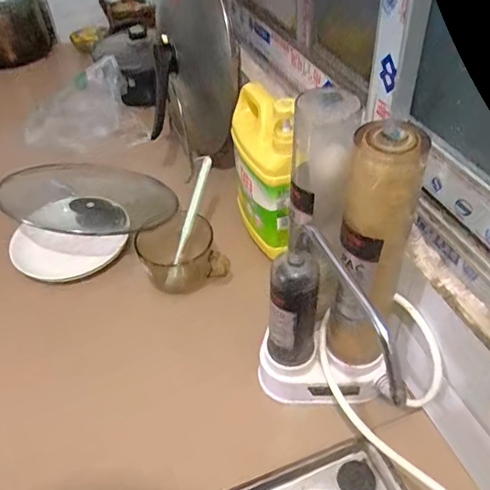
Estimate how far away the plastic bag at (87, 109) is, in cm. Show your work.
Edges: (23, 134), (123, 85)
Actual size ≈ 22.3 cm
Apparent size = √((123 - 23)² + (134 - 85)²) = 111 px
Focal length ≈ 480 px
Depth = focal length · actual size / apparent size = 480 · 22.3 / 111 = 96.4 cm
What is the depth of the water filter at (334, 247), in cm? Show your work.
Edges: (356, 96), (327, 403)
Actual size ≈ 30.0 cm
Apparent size = √((356 - 327)² + (403 - 96)²) = 308 px
Depth = focal length · actual size / apparent size = 480 · 30.0 / 308 = 46.8 cm
